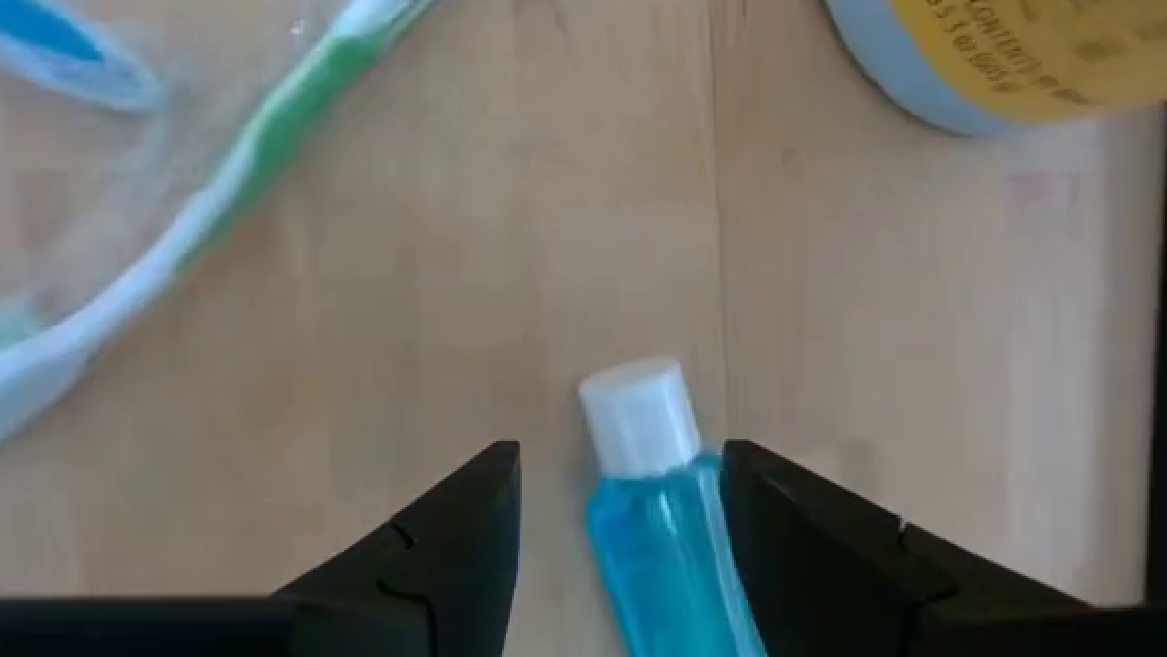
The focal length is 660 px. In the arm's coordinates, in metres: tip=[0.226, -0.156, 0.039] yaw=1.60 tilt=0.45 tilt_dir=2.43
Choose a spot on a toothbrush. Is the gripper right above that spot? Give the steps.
Toothbrush: at (9, 368)
Where the gripper would land: (545, 427)
Offset right in the picture ≈ -0.100 m
Offset up in the picture ≈ 0.016 m
Picture right, in the arm's axes = (cos(yaw), sin(yaw)) = (cos(1.60), sin(1.60)) = (-0.029, 1.000)
Picture up, in the arm's axes = (-sin(yaw), cos(yaw)) = (-1.000, -0.029)
Move = offset right × picture right + offset up × picture up = -0.100 × (-0.029, 1.000) + 0.016 × (-1.000, -0.029) = (-0.013, -0.100) m
New position = tip + move = (0.226, -0.156) + (-0.013, -0.100) = (0.213, -0.256) m
Length of the move = √((-0.013)² + (-0.100)²) = 0.101 m
Lined up (within 0.02 m)? 0.101 ≥ 0.02, so no
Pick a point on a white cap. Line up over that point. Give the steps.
White cap: at (638, 409)
Where the gripper would land: (545, 427)
Offset right in the picture ≈ 0.015 m
Offset up in the picture ≈ 0.006 m
Picture right, in the arm's axes = (cos(yaw), sin(yaw)) = (cos(1.60), sin(1.60)) = (-0.029, 1.000)
Picture up, in the arm's axes = (-sin(yaw), cos(yaw)) = (-1.000, -0.029)
Move = offset right × picture right + offset up × picture up = 0.015 × (-0.029, 1.000) + 0.006 × (-1.000, -0.029) = (-0.006, 0.015) m
New position = tip + move = (0.226, -0.156) + (-0.006, 0.015) = (0.220, -0.141) m
Length of the move = √((-0.006)² + 0.015²) = 0.016 m
Lined up before the move (within 0.02 m)? 0.016 < 0.02, so yes
